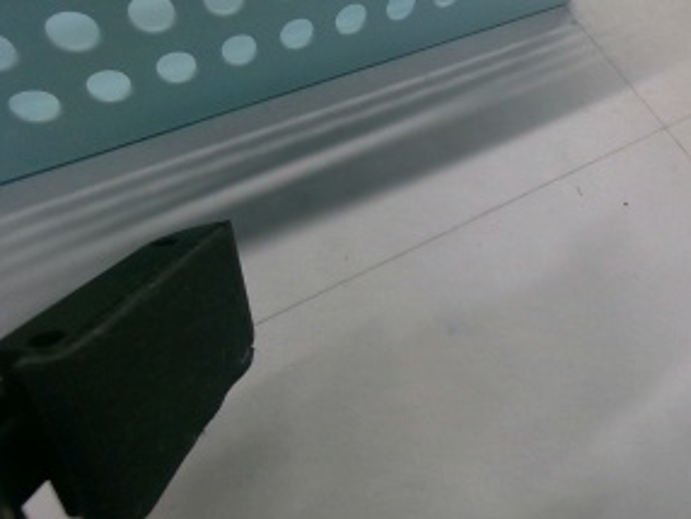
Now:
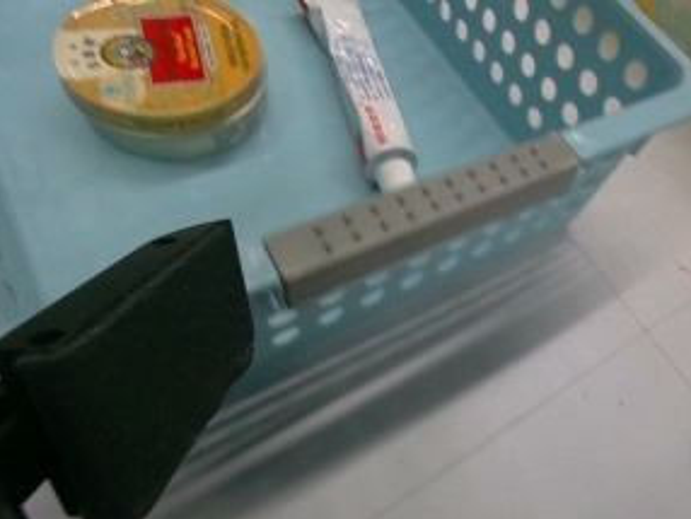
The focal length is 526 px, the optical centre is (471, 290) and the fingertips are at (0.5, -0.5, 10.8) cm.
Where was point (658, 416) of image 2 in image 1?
[673, 221]
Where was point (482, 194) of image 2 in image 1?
out of view
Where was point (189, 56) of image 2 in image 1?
out of view
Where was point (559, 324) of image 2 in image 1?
[551, 112]
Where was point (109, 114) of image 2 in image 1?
out of view
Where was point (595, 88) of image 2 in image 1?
out of view
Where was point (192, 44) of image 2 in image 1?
out of view
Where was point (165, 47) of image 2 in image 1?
out of view
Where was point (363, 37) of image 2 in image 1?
out of view
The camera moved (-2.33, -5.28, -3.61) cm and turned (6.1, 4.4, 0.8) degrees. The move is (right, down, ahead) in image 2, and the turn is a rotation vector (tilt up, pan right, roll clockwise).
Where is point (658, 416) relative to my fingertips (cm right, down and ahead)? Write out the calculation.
In image 1: (673, 221)
Lens distortion: small
With the camera's turn undone = (673, 221) rotated by (-6.1, -4.4, -0.8) degrees = (626, 276)
Disparity in y = 276 - 416 = -140 px
Pixels from centre = 276 - 290 = -14 px
Depth = (focal length × move down - pixels from centre × move ahead) / disparity = (526 × (-5.28) - (-14) × (-3.61)) / (-140) = (-2777.28 - 50.54) / (-140) = -2827.82 / (-140) = 20.2 cm
Right of the camera = (x - centre x) × depth / focal length = (658 - 471) × 20.2 / 526 = 7.2 cm
Down from the camera = (y - centre y) × depth / focal length = (416 - 290) × 20.2 / 526 = 4.8 cm
Offset = (right, down, depth) - fingertips = (7.2, 4.8, 20.2) - (0.5, -0.5, 10.8) = (6.7, 5.3, 9.4) cm
Would closing now pinch that exact spot? no
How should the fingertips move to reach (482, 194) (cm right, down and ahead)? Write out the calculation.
In image 1: out of view, so can't triangulate
Depth by eye ≈ 12.6 cm
Right of the camera = (x - centre x) × depth / focal length = (482 - 471) × 12.6 / 526 = 0.3 cm
Down from the camera = (y - centre y) × depth / focal length = (194 - 290) × 12.6 / 526 = -2.3 cm
Offset = (right, down, depth) - fingertips = (0.3, -2.3, 12.6) - (0.5, -0.5, 10.8) = (-0.2, -1.8, 1.8) cm
Would closing now pinch that exact spot? no
